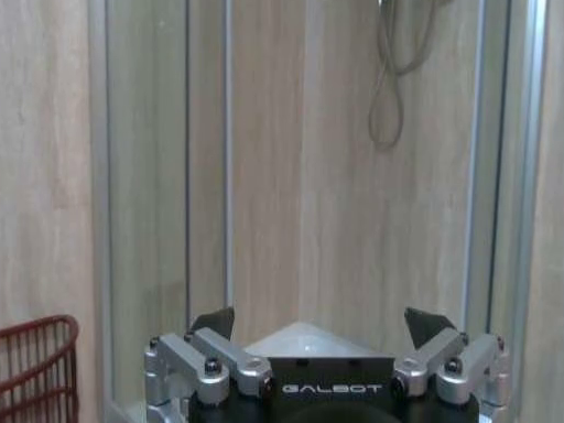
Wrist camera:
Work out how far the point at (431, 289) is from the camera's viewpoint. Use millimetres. 1199
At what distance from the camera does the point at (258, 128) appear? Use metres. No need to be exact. 1.35
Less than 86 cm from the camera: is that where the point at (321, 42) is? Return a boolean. false
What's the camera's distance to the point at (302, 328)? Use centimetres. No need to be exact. 156
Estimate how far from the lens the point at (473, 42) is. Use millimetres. 1034
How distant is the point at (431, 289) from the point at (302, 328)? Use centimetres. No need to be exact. 58
